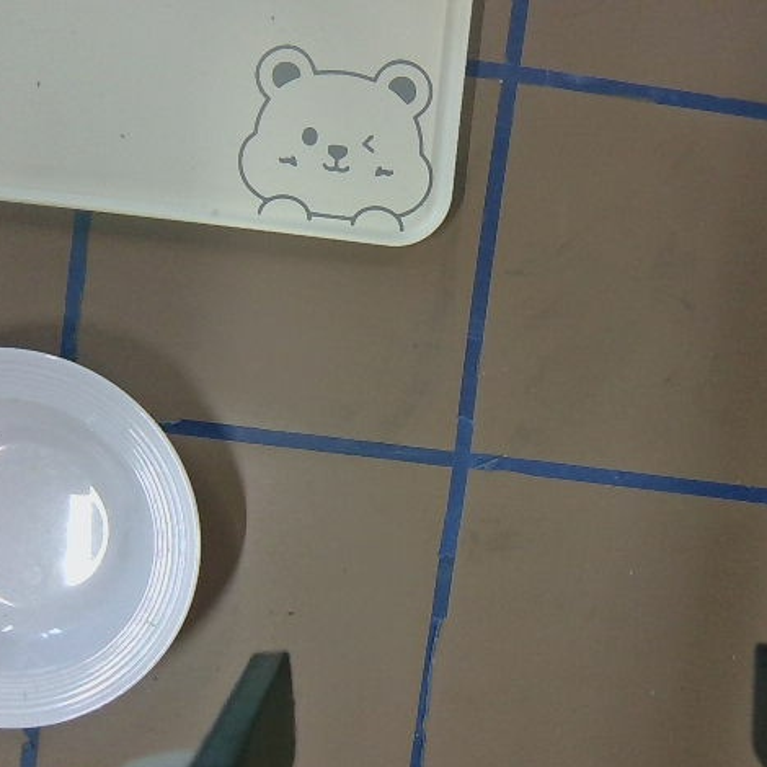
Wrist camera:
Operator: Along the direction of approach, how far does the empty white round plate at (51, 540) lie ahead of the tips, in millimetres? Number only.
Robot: 302
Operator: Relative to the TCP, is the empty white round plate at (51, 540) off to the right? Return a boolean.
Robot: False
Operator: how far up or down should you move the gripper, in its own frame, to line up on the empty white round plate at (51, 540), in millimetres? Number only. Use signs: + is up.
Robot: -62
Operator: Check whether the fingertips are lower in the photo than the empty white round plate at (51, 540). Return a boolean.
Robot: True
